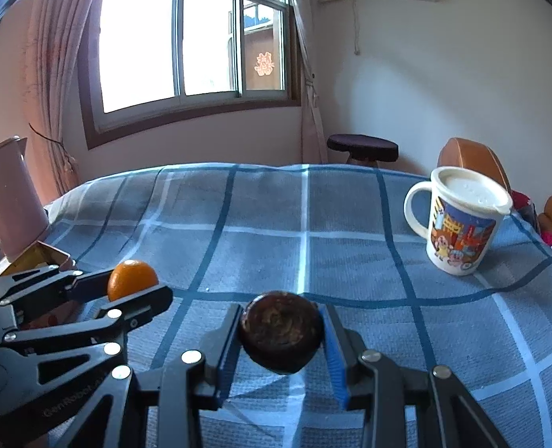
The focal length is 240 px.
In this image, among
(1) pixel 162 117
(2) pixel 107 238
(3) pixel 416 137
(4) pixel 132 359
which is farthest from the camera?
(3) pixel 416 137

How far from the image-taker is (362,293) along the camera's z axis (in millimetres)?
201

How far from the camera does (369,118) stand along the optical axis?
2120 mm

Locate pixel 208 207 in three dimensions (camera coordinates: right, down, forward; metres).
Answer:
(-0.090, -0.023, 0.318)

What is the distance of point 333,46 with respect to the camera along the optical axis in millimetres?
1942

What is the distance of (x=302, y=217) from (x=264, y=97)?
190.5 cm

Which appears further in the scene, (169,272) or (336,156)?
(336,156)

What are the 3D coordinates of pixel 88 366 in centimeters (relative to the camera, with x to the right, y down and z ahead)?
(-7.2, 5.1, 5.8)

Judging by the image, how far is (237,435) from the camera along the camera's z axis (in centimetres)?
9.9

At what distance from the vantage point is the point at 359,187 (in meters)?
0.304

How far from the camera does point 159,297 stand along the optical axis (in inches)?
5.12

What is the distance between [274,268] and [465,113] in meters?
2.341

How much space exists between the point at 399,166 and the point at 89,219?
244.1 cm

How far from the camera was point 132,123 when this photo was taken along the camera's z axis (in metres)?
1.031

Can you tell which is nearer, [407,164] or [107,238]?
[107,238]

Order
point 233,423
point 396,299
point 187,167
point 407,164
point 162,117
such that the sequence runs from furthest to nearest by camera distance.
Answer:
point 407,164, point 162,117, point 187,167, point 396,299, point 233,423

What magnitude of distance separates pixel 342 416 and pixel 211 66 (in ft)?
6.116

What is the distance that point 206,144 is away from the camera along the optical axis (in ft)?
4.853

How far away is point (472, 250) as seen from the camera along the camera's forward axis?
185mm

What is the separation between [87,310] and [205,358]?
7.89 inches

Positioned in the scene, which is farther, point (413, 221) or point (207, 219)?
point (207, 219)

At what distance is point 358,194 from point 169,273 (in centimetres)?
24.5

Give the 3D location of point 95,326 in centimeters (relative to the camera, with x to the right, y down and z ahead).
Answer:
(-8.4, 4.4, 8.2)
